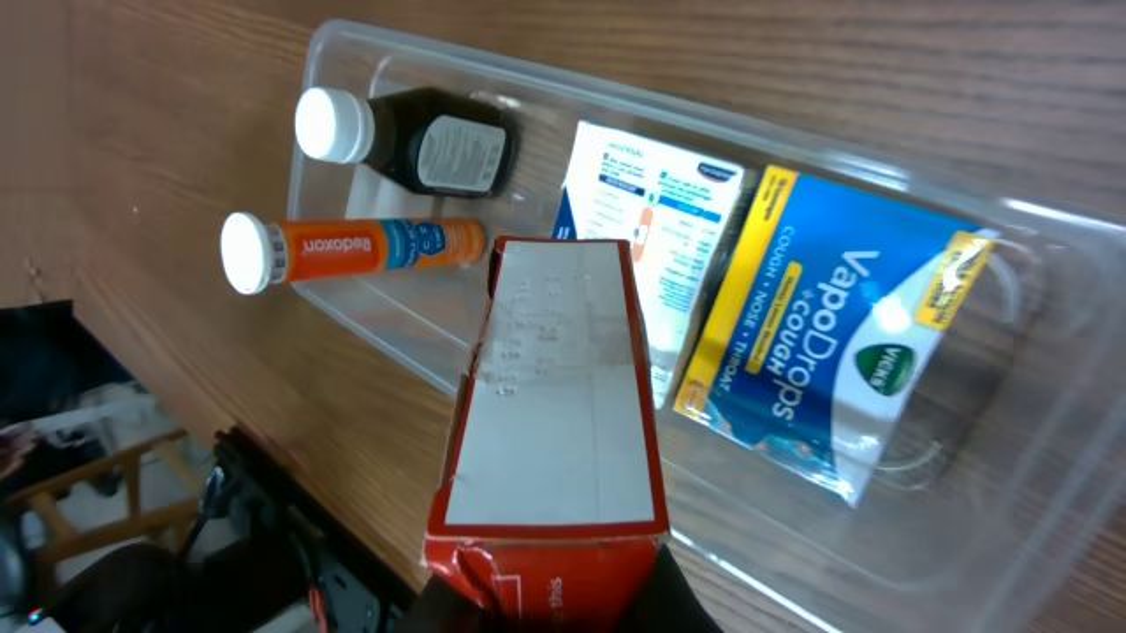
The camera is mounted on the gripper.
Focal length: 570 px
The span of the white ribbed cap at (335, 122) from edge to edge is 3.3 cm.
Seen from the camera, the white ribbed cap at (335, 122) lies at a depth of 23.2 cm.
